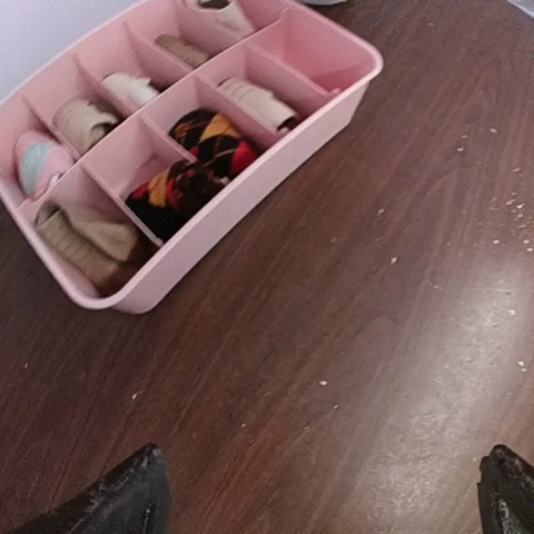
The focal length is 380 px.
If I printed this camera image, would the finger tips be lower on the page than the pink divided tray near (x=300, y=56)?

Yes.

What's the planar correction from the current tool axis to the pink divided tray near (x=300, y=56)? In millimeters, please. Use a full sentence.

The sideways and vertical offset from the gripper's axis to the pink divided tray near (x=300, y=56) is 25mm to the left and 154mm up.

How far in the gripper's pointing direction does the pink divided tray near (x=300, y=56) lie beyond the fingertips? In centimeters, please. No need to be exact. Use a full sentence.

Ignoring sideways offset, the pink divided tray near (x=300, y=56) is ahead of the fingertips along the approach axis by 34cm.

